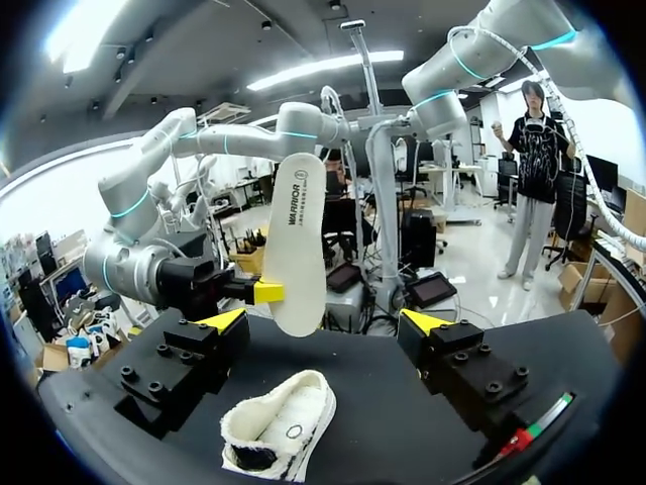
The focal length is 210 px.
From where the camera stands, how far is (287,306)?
274mm

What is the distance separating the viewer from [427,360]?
0.067 metres

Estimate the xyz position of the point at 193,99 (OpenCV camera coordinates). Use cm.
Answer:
(-311.3, -324.7, 354.4)

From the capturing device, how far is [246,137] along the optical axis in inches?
21.01

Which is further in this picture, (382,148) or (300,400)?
(382,148)

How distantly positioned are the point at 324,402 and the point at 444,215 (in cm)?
291.1

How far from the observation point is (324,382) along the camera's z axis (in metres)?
0.239

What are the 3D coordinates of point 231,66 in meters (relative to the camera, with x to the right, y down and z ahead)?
(-1.768, -3.232, 2.778)

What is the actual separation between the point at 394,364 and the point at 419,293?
2.772 feet

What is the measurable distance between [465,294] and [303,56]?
4.563m

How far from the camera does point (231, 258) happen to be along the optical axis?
2.221 m

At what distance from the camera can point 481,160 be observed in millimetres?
3409

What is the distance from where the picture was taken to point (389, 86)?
392.9cm

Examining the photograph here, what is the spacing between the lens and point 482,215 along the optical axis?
2.878 meters

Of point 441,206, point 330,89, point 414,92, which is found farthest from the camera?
point 441,206

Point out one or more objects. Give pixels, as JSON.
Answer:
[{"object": "shoe", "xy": [278, 435]}]

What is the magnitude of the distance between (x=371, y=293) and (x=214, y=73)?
4544mm

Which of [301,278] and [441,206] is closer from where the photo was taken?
[301,278]
